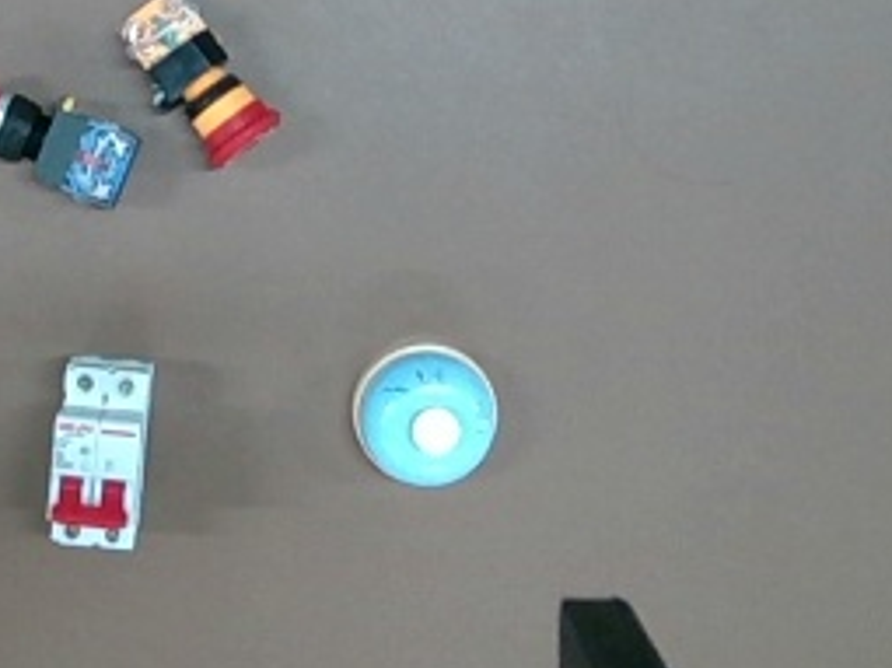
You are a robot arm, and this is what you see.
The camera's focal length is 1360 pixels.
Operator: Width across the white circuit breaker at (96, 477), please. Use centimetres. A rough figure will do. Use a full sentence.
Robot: The estimated width of the white circuit breaker at (96, 477) is 4 centimeters.
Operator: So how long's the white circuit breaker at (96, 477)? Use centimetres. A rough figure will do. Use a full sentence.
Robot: The span of the white circuit breaker at (96, 477) along its longest direction is 8 centimeters.
